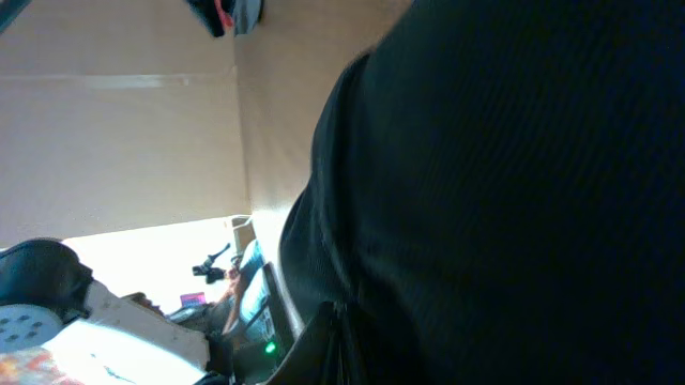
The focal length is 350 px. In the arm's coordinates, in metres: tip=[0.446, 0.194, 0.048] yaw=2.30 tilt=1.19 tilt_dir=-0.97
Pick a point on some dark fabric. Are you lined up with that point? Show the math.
Dark fabric: at (486, 220)
Spot straight below the gripper: (385, 306)
Error right in the image ≈ 0.015 m
Error up in the image ≈ 0.030 m
Image right, in the arm's axes = (cos(yaw), sin(yaw)) = (cos(2.30), sin(2.30)) = (-0.666, 0.746)
Image up, in the arm's axes = (-sin(yaw), cos(yaw)) = (-0.746, -0.666)
Move = error right × image right + error up × image up = 0.015 × (-0.666, 0.746) + 0.030 × (-0.746, -0.666) = (-0.032, -0.009) m
Goal = tip + move = (0.446, 0.194) + (-0.032, -0.009) = (0.414, 0.185) m
Distance to move = √((-0.032)² + (-0.009)²) = 0.033 m
Lined up (within 0.02 m)? 0.033 ≥ 0.02, so no
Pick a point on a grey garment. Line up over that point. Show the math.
Grey garment: at (246, 16)
Spot straight below the gripper: (385, 306)
Error right in the image ≈ -0.414 m
Error up in the image ≈ 0.139 m
Image right, in the arm's axes = (cos(yaw), sin(yaw)) = (cos(2.30), sin(2.30)) = (-0.666, 0.746)
Image up, in the arm's axes = (-sin(yaw), cos(yaw)) = (-0.746, -0.666)
Move = error right × image right + error up × image up = -0.414 × (-0.666, 0.746) + 0.139 × (-0.746, -0.666) = (0.172, -0.401) m
Goal = tip + move = (0.446, 0.194) + (0.172, -0.401) = (0.618, -0.207) m
Distance to move = √(0.172² + (-0.401)²) = 0.436 m
Already lined up (within 0.02 m)? 0.436 ≥ 0.02, so no
